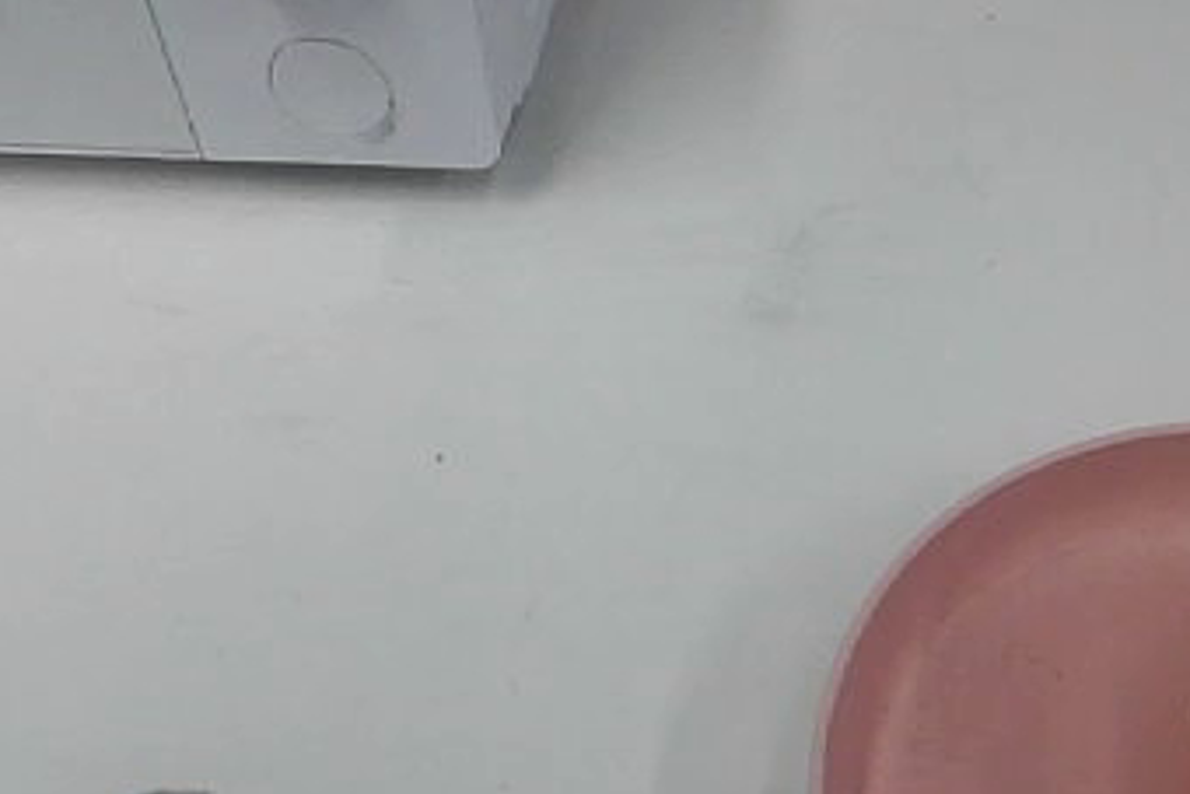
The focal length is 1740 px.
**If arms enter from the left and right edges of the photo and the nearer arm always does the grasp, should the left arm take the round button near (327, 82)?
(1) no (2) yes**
2

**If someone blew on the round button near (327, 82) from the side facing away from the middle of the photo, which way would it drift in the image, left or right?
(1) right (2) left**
1

